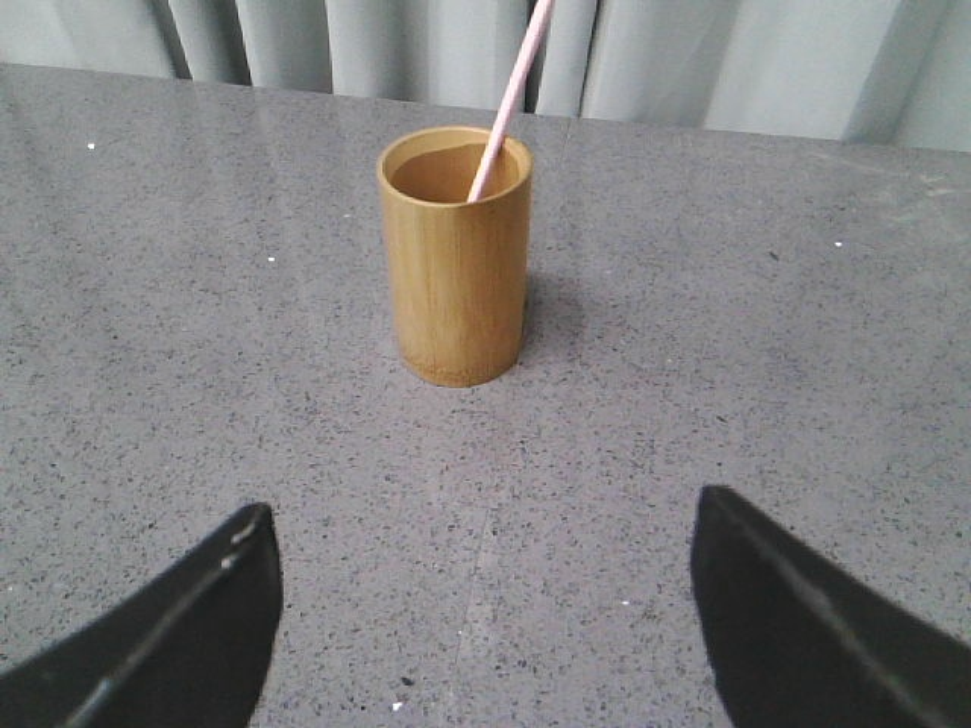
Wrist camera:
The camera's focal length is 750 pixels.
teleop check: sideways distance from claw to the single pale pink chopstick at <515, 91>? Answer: Right 0.5 in
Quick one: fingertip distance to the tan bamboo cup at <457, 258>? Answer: Approximately 10.7 in
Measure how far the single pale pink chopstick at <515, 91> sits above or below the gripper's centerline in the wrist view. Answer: Up 2.3 in
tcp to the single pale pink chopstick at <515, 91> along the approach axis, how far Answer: Approximately 12.7 in
